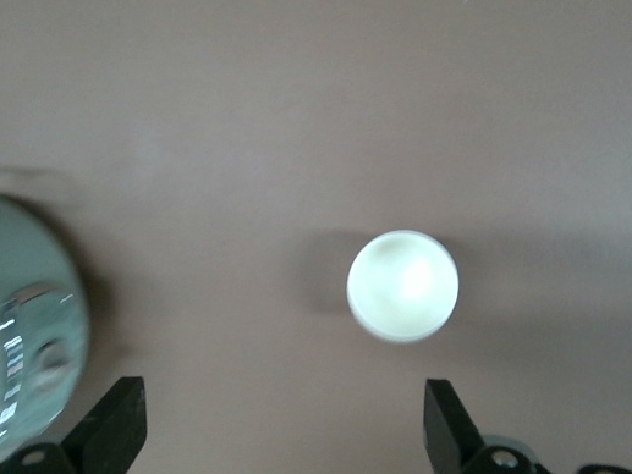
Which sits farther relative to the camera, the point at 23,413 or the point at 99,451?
the point at 23,413

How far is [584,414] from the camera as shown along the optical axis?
16.08 inches

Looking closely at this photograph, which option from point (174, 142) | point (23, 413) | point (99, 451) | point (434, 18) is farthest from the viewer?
point (174, 142)

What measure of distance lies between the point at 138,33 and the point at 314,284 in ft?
0.907

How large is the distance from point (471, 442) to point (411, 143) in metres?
0.321

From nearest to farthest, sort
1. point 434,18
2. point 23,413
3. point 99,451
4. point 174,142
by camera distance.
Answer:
point 99,451 < point 23,413 < point 434,18 < point 174,142

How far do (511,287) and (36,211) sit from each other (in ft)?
1.438

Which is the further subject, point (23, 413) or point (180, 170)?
point (180, 170)

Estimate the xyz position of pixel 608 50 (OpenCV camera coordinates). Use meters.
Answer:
(0.242, -0.155, 0.386)

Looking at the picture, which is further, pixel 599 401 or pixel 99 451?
pixel 599 401

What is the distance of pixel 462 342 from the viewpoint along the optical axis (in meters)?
0.414

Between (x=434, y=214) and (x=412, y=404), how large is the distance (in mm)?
170

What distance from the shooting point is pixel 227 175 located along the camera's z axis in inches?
16.65

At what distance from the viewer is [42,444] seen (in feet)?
0.370

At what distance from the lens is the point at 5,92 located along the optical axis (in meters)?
0.437

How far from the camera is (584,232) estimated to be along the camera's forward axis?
0.398 metres

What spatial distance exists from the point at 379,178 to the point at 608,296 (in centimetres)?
21.7

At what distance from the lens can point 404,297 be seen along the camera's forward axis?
15.00 inches

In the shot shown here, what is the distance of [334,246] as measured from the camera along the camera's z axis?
1.373 feet

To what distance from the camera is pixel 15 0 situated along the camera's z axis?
0.430 meters

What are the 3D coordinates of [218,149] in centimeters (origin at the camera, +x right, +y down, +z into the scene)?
(-8.8, -7.8, 42.2)

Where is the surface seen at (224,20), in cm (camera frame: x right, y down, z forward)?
(-8.1, -19.3, 41.3)

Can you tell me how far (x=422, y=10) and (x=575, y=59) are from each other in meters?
0.134
